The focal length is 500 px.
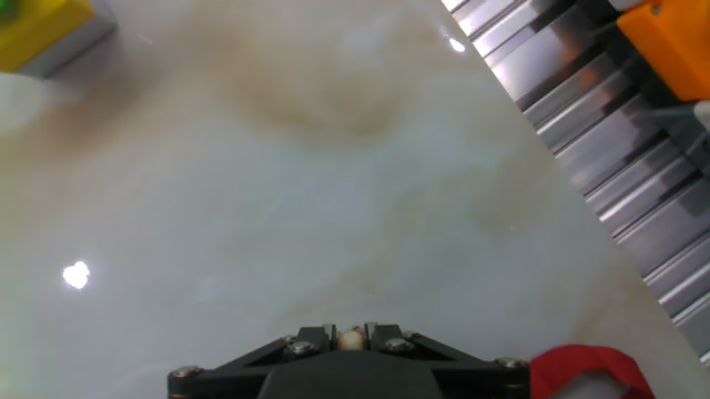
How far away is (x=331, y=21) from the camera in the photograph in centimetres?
34.6

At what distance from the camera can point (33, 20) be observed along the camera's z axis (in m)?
0.279

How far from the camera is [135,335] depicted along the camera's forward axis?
14.20 inches

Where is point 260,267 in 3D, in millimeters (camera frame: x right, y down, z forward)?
(-70, 52, 359)

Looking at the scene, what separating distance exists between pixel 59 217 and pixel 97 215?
2.6cm

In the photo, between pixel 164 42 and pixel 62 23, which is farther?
pixel 164 42

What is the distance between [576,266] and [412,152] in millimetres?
146

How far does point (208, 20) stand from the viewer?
13.51 inches

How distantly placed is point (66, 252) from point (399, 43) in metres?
0.276

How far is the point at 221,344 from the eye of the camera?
14.29 inches

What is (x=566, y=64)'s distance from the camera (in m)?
0.356

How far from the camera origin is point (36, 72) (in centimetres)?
32.9

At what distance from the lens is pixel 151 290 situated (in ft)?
1.175

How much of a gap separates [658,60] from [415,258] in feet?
0.659

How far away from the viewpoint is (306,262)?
0.359 m

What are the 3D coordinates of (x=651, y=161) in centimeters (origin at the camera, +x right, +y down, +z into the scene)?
(21.2, -2.4, 36.4)

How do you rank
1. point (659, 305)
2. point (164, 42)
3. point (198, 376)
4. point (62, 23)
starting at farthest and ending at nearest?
1. point (659, 305)
2. point (164, 42)
3. point (62, 23)
4. point (198, 376)

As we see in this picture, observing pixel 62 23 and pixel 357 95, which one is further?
pixel 357 95

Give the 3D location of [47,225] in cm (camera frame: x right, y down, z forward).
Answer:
(-21.7, 2.1, 35.2)

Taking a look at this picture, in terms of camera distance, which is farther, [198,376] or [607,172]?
[607,172]

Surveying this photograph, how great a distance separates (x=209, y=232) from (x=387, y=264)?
129mm

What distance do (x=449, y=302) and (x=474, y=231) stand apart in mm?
55

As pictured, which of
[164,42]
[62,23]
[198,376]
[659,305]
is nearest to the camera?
[198,376]
